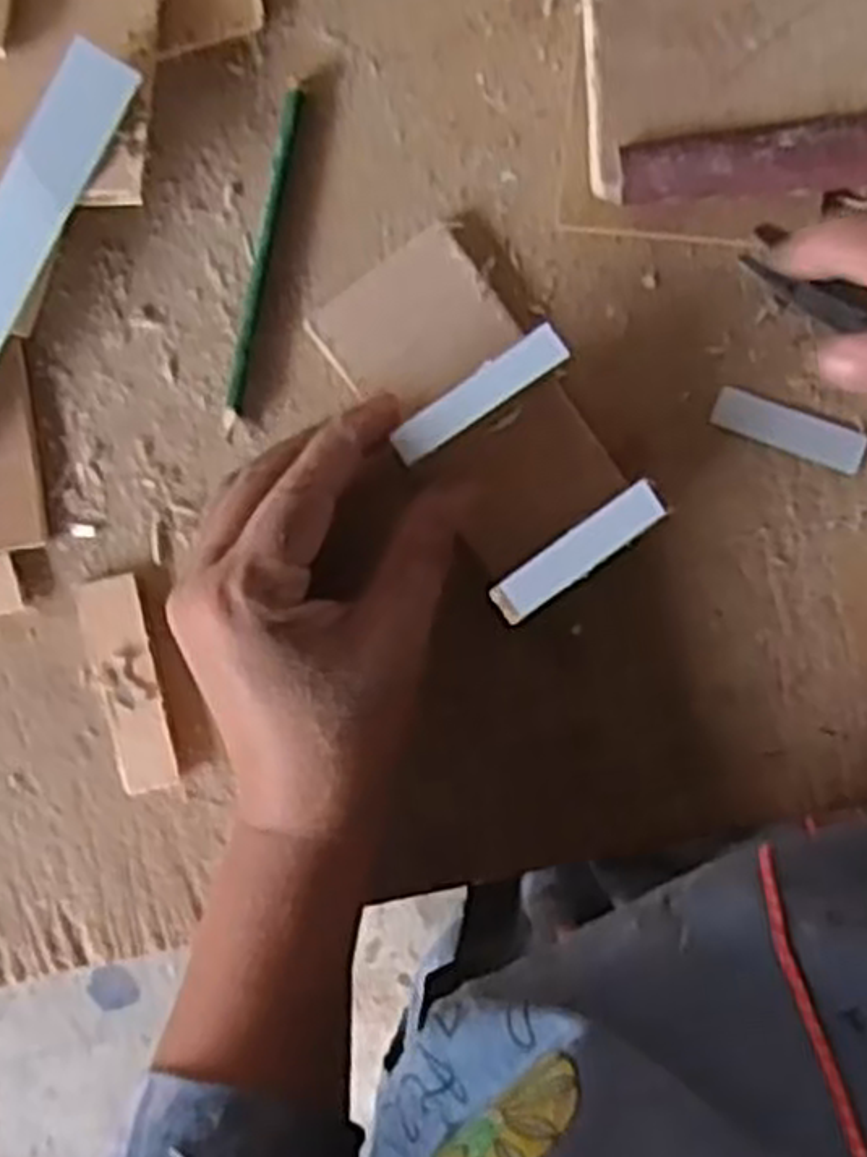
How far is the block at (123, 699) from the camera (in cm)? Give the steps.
Opposite edges: (103, 578), (152, 795)
Real size across the line of sight ≈ 7.8 cm
Size in the image = √((152 - 103)² + (795 - 578)²) = 222 px
Focal length ≈ 1200 px
Distance = focal length · real size / size in the image = 1200 · 7.8 / 222 = 42.2 cm
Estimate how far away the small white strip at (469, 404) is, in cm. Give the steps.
Opposite edges: (396, 454), (561, 338)
Real size across the line of sight ≈ 6.0 cm
Size in the image = √((561 - 396)² + (454 - 338)²) = 202 px
Distance = focal length · real size / size in the image = 1200 · 6.0 / 202 = 35.6 cm
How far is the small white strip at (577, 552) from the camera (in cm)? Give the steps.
Opposite edges: (499, 612), (657, 496)
Real size across the line of sight ≈ 5.7 cm
Size in the image = √((657 - 499)² + (612 - 496)²) = 196 px
Distance = focal length · real size / size in the image = 1200 · 5.7 / 196 = 34.9 cm
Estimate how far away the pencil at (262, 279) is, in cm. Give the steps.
Opposite edges: (295, 84), (228, 430)
Real size across the line of sight ≈ 11.9 cm
Size in the image = √((295 - 228)² + (430 - 84)²) = 352 px
Distance = focal length · real size / size in the image = 1200 · 11.9 / 352 = 40.6 cm
